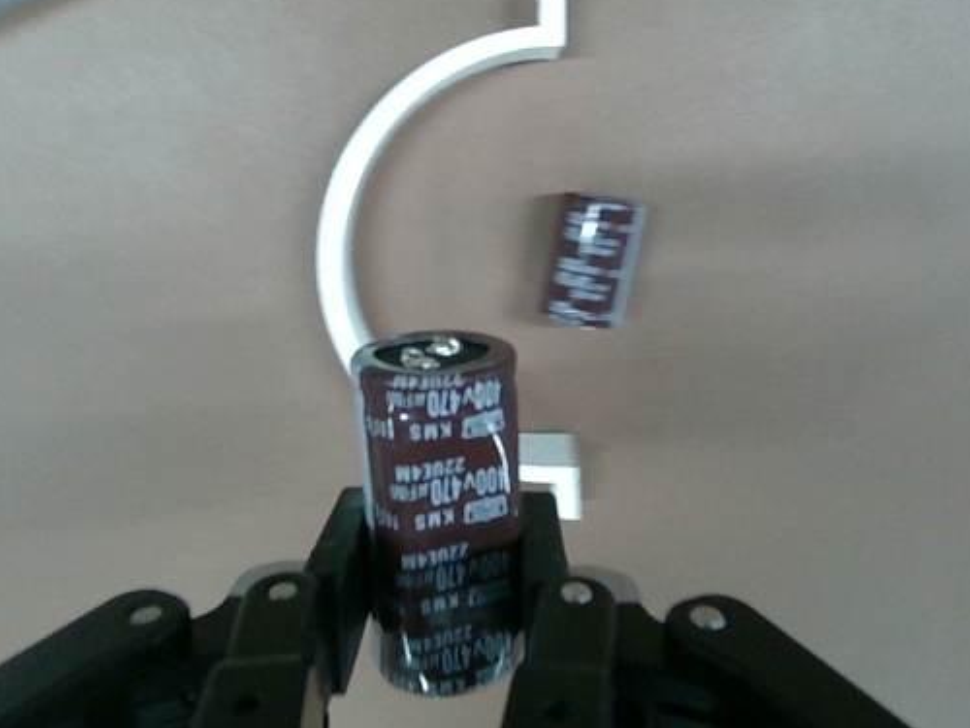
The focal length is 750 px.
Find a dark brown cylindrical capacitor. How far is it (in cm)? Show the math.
Location: (437, 391)
Opposite edges: (432, 332), (445, 693)
Span in pixels = sqrt((445 - 432)^2 + (693 - 332)^2) = 361 px
Physical span: about 6.4 cm
Distance = focal length * physical span / span in pixels = 750 * 6.4 / 361 = 13.3 cm
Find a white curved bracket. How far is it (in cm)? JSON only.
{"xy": [528, 43], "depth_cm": 25.6}
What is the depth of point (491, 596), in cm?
13.4
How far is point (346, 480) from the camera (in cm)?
30.7
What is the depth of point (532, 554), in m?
0.133
